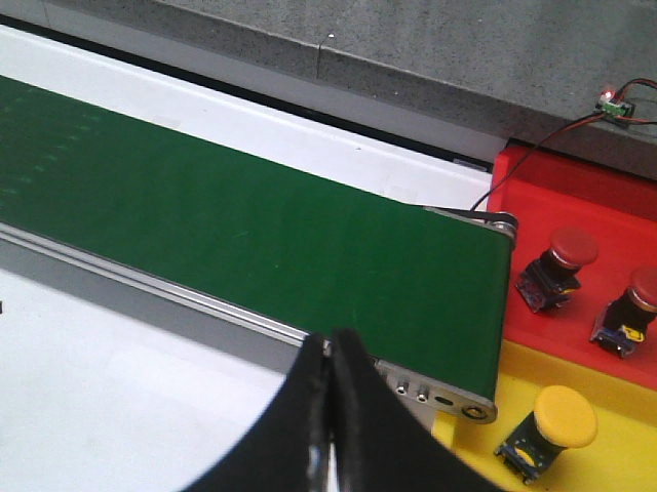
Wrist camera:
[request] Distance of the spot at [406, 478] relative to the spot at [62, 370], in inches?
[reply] ~14.9 in
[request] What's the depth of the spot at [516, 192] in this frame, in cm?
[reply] ~55.6 cm
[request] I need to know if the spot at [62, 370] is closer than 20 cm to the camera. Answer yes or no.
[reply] no
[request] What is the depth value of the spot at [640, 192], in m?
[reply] ~0.533 m
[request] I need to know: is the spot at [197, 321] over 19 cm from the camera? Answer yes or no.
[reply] yes
